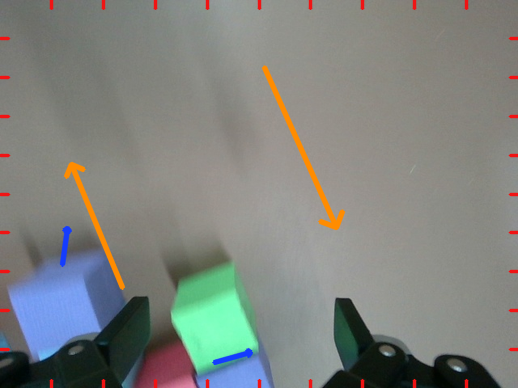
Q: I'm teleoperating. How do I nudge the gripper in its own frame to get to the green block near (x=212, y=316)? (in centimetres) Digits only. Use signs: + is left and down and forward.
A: 3.0, 4.4, 9.0
